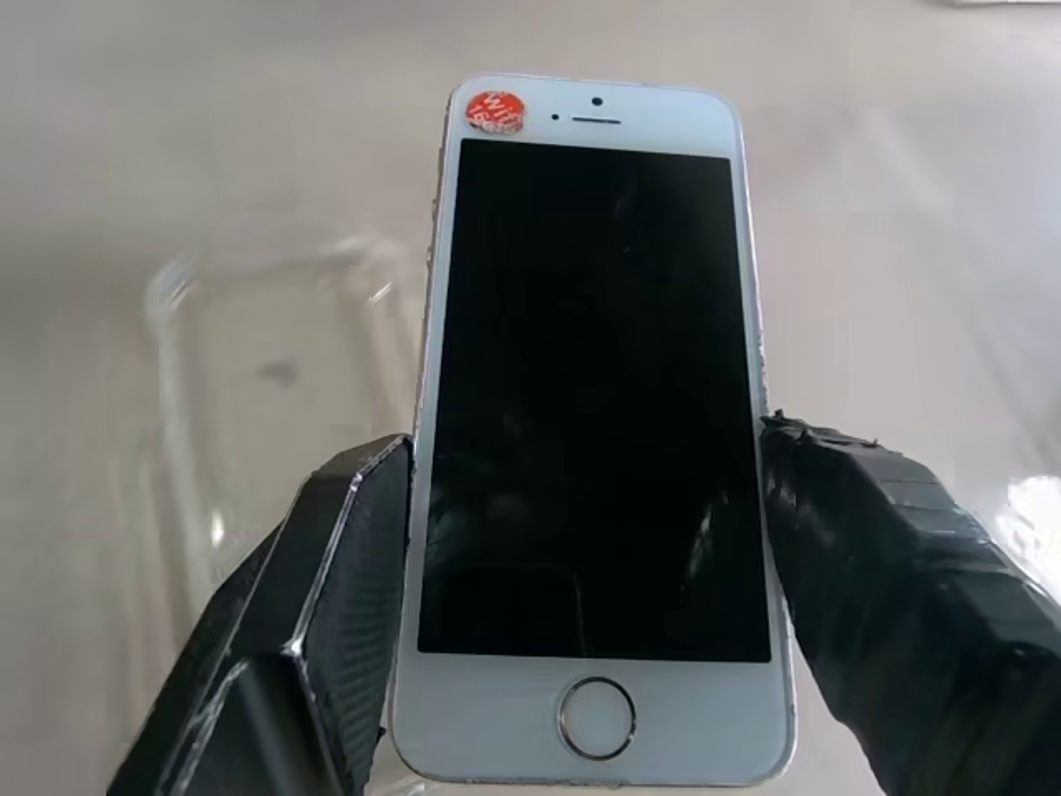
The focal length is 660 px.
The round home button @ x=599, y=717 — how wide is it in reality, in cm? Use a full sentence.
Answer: Side to side, the width of the round home button @ x=599, y=717 is about 1.0cm.
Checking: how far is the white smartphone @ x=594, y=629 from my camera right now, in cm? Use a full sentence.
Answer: The white smartphone @ x=594, y=629 sits 9.0cm from the camera.
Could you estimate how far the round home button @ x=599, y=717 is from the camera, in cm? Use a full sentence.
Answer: The round home button @ x=599, y=717 has a depth from the camera of 8.6cm.
